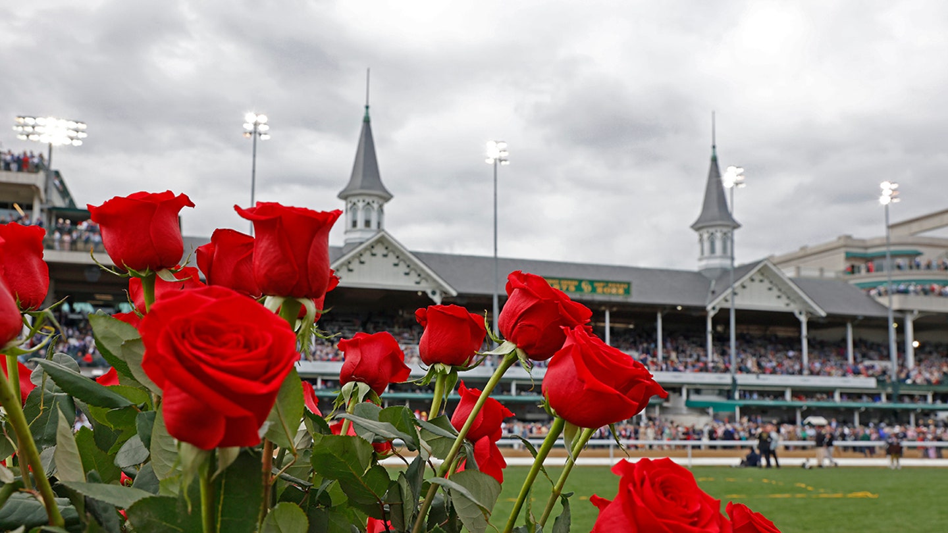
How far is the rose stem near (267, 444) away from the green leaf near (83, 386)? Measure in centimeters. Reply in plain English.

The distance separating the rose stem near (267, 444) and the green leaf near (83, 386) is roughly 11.6 cm.

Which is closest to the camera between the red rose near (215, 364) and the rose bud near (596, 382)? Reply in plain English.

Out of the red rose near (215, 364) and the rose bud near (596, 382), closest to the camera is the red rose.

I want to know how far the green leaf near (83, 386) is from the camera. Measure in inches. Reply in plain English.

From the viewpoint of this photo, the green leaf near (83, 386) is 24.1 in away.

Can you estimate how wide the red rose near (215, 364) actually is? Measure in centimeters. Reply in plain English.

The span of the red rose near (215, 364) from edge to edge is 6.9 cm.

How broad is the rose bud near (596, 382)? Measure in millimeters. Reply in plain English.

Side to side, the width of the rose bud near (596, 382) is about 48 mm.

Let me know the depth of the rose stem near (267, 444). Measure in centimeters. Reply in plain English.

The z-distance from the camera to the rose stem near (267, 444) is 57.8 cm.

